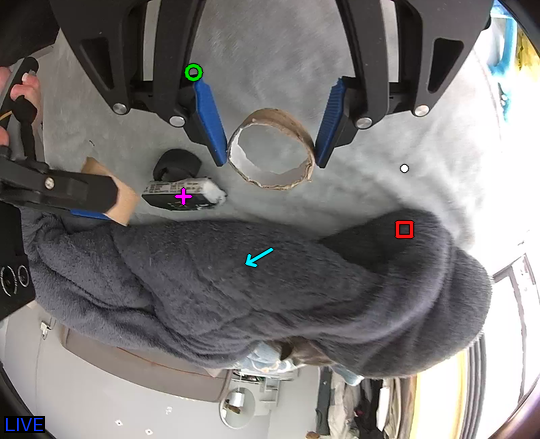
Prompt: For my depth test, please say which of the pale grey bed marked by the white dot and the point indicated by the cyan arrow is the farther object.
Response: the point indicated by the cyan arrow

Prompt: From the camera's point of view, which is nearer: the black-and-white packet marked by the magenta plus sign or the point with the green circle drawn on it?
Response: the point with the green circle drawn on it

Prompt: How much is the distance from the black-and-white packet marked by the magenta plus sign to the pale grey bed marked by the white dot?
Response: 19.0cm

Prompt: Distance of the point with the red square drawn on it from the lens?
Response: 16.3cm

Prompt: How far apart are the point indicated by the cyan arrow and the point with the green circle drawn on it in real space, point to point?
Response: 17.1cm

